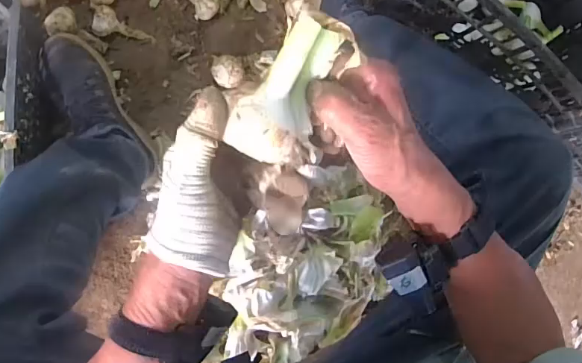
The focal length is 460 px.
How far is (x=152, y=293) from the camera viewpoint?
0.297 metres

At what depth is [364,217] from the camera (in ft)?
2.391

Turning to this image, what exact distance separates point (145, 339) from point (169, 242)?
75 millimetres

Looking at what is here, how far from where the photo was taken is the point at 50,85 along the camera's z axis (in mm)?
599

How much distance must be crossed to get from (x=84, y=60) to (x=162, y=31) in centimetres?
17.8

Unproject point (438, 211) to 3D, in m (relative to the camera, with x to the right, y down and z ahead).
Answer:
(0.116, 0.024, 0.341)

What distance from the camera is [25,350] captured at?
0.289 meters

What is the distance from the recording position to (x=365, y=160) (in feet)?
1.054

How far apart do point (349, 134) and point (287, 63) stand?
0.063 metres

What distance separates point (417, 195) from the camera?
339 millimetres

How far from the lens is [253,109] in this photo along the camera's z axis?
28.2 cm

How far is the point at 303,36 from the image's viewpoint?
28.5cm

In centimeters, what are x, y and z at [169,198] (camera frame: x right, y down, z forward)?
(-7.7, 1.1, 28.6)

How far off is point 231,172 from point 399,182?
0.411 feet

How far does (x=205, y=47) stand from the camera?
2.432 feet

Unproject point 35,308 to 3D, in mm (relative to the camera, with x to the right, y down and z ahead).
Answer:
(-201, 111, 324)
